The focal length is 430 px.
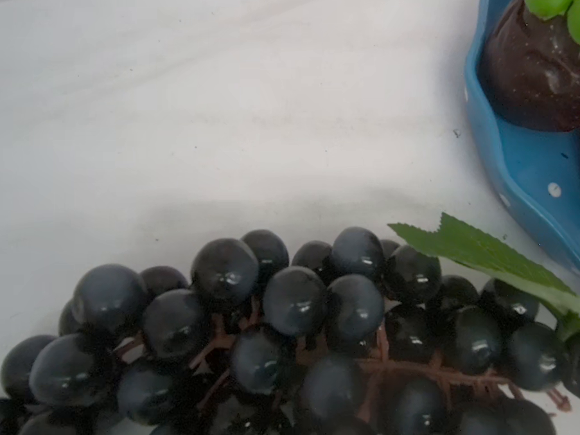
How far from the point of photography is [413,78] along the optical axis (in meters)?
0.208

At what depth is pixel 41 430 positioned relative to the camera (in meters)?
0.123

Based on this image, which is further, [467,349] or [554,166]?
[554,166]

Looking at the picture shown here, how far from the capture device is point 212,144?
18.5 centimetres

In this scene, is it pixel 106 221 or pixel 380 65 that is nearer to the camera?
pixel 106 221

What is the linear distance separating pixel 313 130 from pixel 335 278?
0.078m

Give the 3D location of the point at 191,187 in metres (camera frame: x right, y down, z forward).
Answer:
(-0.037, -0.011, 0.178)

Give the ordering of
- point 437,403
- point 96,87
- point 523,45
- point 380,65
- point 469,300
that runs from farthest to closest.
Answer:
point 380,65 → point 96,87 → point 523,45 → point 469,300 → point 437,403

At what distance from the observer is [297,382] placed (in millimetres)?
123

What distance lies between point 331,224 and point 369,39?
0.096 meters

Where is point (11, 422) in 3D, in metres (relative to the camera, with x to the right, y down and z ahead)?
(-0.075, 0.053, 0.133)

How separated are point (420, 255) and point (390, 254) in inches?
0.46

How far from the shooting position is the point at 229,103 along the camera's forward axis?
7.57 inches

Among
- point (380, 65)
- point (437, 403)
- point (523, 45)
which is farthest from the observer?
point (380, 65)

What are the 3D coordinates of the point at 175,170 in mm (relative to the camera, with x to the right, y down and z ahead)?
(-43, -17, 179)

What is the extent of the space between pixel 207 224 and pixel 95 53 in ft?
0.274

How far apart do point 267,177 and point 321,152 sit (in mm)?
26

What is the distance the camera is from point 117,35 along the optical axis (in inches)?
7.77

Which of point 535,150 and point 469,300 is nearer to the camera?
point 469,300

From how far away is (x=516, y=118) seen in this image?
0.179 meters

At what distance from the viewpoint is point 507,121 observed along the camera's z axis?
0.191 metres

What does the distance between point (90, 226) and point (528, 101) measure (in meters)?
0.176

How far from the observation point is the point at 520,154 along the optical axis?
189mm
